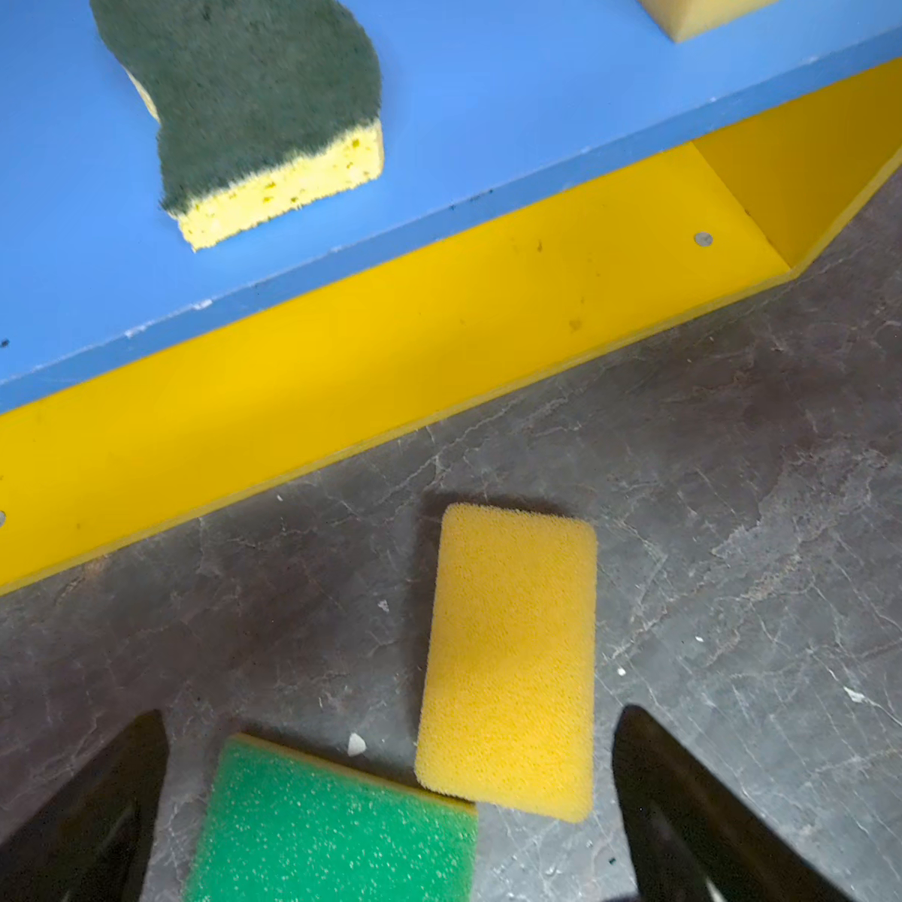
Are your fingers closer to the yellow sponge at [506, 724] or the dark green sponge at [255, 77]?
The yellow sponge.
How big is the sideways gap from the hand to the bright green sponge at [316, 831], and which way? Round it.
Left 3 centimetres.
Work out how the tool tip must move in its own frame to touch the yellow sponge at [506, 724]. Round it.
Right 5 centimetres; down 10 centimetres; forward 7 centimetres.
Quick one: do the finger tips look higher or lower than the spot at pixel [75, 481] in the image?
Lower.
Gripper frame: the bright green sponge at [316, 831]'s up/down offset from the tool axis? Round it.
Down 14 centimetres.
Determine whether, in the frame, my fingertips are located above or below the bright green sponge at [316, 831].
Above.
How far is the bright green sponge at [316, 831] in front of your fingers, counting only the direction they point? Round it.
6 centimetres.
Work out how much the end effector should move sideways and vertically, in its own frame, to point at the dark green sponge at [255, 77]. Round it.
Left 4 centimetres; up 11 centimetres.
